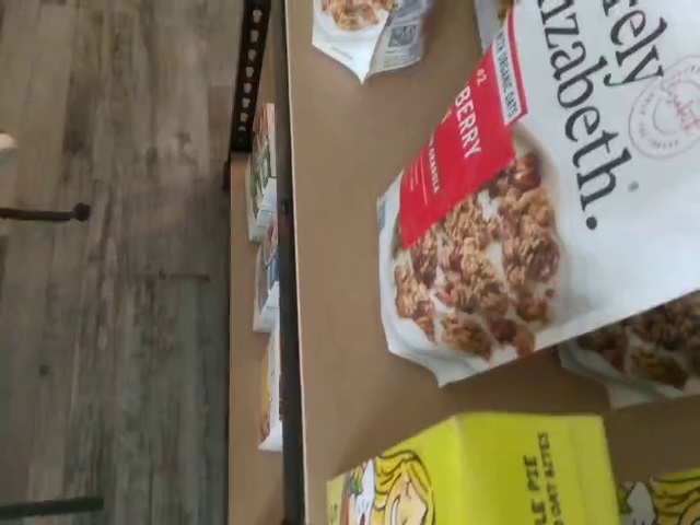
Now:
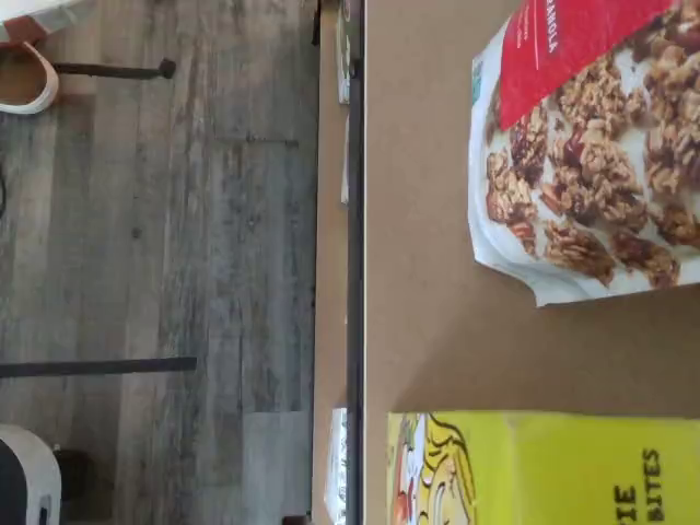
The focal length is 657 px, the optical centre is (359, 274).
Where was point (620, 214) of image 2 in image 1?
[491, 302]
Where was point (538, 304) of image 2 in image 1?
[440, 385]
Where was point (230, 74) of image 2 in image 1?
[143, 217]
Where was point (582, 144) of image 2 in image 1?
[461, 255]
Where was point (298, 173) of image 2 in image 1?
[209, 306]
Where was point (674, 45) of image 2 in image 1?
[513, 187]
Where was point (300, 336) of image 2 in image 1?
[212, 467]
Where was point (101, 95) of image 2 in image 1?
[14, 237]
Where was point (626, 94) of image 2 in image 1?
[486, 219]
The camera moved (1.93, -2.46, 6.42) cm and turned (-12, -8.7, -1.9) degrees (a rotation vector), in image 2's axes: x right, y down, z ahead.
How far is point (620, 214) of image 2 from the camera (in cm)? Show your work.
Same point in image 1: (491, 302)
Lens distortion: small
Corrected for the turn = (491, 302) rotated by (12, 8.7, 1.9) degrees = (603, 168)
Shift in y = 168 - 214 = -46 px
Pixels from centre = 168 - 274 = -106 px
Depth = (focal length × move down - pixels from centre × move ahead) / shift = (657 × (-2.46) - (-106) × 6.42) / (-46) = (-1616.22 - (-680.52)) / (-46) = -935.7 / (-46) = 20.3 cm
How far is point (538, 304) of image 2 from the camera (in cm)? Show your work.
Same point in image 1: (440, 385)
Lens distortion: small
Corrected for the turn = (440, 385) rotated by (12, 8.7, 1.9) degrees = (541, 252)
Shift in y = 252 - 304 = -52 px
Pixels from centre = 252 - 274 = -22 px
Depth = (focal length × move down - pixels from centre × move ahead) / shift = (657 × (-2.46) - (-22) × 6.42) / (-52) = (-1616.22 - (-141.24)) / (-52) = -1474.98 / (-52) = 28.4 cm
